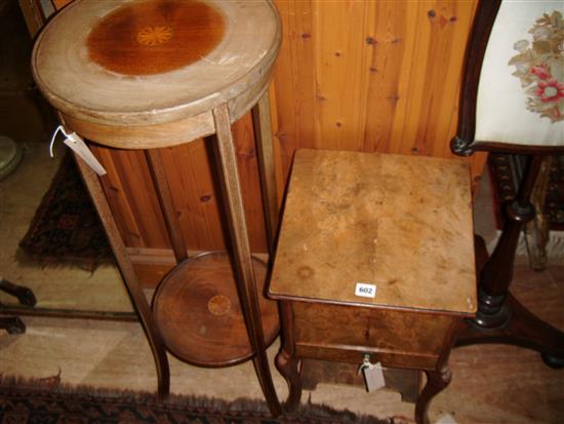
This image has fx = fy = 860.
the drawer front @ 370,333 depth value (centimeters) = 173
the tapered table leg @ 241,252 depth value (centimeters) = 163
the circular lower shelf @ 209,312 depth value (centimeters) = 205
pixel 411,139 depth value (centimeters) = 187
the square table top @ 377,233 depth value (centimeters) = 171
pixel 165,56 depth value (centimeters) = 147
